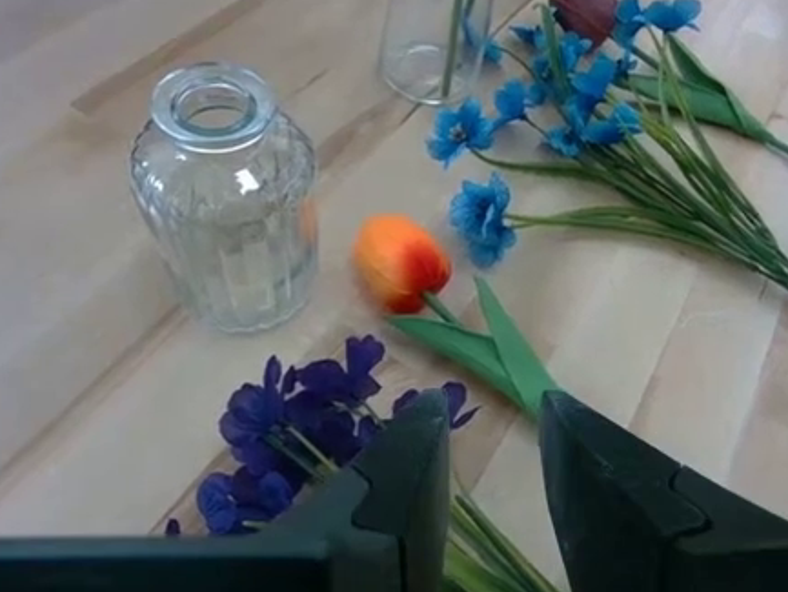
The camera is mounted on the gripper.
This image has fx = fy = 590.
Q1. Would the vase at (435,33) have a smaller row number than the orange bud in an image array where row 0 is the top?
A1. yes

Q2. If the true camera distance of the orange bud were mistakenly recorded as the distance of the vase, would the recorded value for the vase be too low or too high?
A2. too low

